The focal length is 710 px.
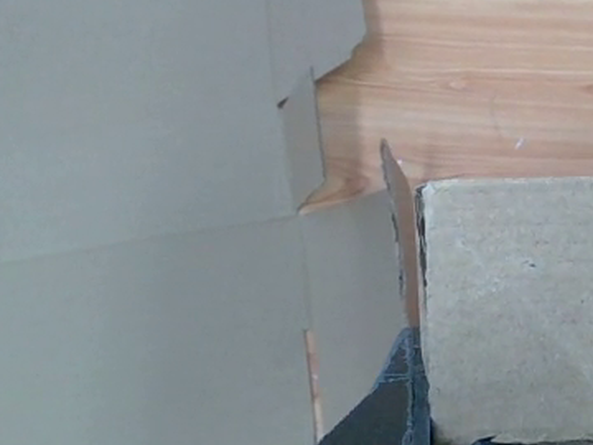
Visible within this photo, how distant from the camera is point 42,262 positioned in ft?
1.319

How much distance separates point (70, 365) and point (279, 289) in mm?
110

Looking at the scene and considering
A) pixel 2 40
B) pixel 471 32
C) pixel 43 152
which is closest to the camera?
pixel 471 32

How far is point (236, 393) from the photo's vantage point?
0.357 m

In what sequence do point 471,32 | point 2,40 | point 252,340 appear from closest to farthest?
1. point 252,340
2. point 471,32
3. point 2,40

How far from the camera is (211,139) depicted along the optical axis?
0.401m

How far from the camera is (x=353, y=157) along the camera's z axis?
1.265ft

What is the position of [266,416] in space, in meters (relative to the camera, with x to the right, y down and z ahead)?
(-0.014, 0.094, 0.350)

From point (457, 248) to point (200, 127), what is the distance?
311 mm

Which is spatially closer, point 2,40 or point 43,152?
point 43,152

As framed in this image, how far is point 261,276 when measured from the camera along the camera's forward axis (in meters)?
0.373

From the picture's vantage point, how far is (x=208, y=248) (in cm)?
38.4

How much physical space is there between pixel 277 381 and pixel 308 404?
0.064 ft

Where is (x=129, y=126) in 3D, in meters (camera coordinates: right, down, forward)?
(-0.087, -0.051, 0.415)

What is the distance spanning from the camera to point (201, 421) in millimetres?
357

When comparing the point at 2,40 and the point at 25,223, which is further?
the point at 2,40

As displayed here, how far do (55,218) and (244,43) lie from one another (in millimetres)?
137

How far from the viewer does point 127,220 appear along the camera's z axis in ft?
1.308

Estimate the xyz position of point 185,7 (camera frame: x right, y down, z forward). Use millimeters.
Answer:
(-60, -121, 432)

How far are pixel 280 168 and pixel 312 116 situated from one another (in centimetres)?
3.7

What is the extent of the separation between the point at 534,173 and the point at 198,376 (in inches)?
7.83

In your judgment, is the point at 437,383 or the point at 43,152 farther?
the point at 43,152

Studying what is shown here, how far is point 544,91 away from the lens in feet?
1.225
